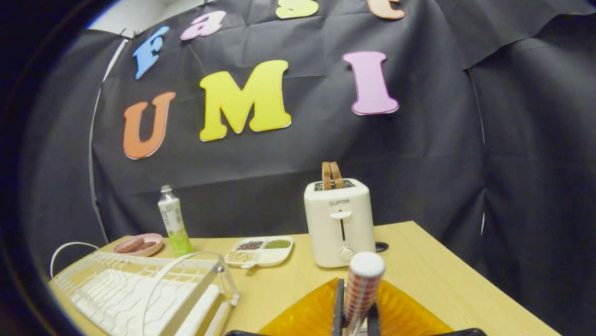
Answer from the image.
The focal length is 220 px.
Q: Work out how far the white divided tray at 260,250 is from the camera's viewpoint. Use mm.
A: Roughly 508mm
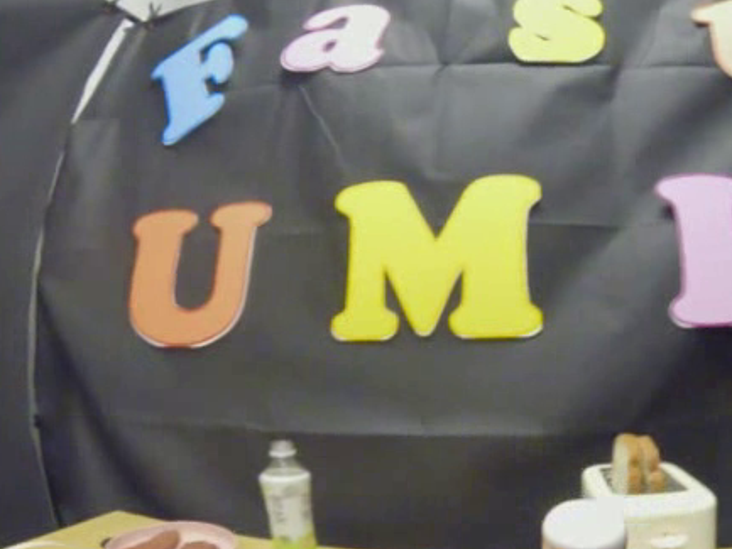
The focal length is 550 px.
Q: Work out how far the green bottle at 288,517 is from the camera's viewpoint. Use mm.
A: Roughly 614mm
